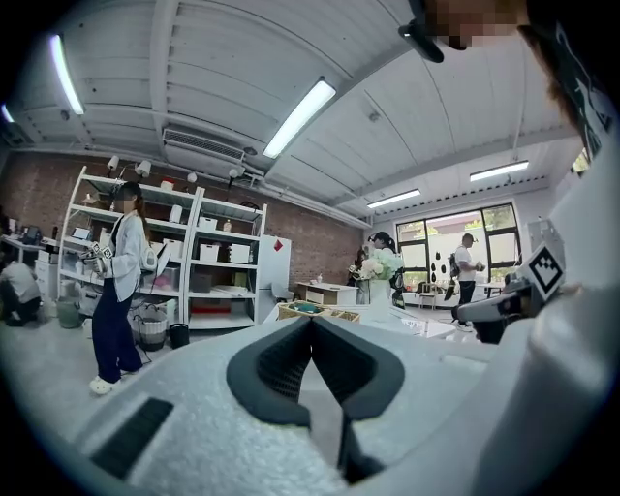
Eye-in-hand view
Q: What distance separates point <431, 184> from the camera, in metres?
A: Estimated at 2.64 m.
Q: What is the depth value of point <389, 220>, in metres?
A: 4.59 m.
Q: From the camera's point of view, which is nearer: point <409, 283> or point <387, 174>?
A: I'd say point <387, 174>.
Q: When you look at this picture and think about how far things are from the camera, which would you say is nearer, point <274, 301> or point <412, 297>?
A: Point <274, 301> is nearer the lens.
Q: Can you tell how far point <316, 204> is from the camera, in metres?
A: That's 3.32 m.
